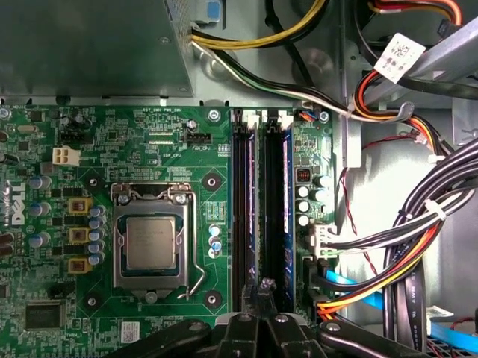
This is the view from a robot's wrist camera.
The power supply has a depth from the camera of 13.0 cm.
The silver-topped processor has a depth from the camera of 18.2 cm.
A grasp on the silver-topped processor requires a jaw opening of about 3.0 cm.
